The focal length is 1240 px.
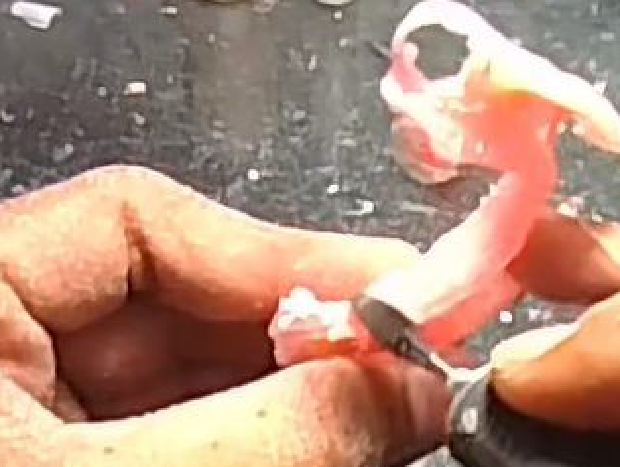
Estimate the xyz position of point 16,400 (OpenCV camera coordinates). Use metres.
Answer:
(-0.040, 0.023, 0.175)

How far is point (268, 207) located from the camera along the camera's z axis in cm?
35.4

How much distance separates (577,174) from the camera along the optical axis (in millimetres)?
366

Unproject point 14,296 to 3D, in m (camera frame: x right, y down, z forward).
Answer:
(-0.042, 0.009, 0.182)

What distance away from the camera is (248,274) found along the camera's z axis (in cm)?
19.1

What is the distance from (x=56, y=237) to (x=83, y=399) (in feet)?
0.103

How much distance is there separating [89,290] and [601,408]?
8.1cm

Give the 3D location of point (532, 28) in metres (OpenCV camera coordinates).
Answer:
(0.078, -0.071, 0.427)

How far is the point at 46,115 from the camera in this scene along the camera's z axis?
382 mm

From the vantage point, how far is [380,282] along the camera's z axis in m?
0.195

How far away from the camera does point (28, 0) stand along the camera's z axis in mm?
425

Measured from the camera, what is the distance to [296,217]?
35.4 centimetres

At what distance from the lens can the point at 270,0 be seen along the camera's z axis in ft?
1.427

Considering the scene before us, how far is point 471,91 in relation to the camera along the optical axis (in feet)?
0.543
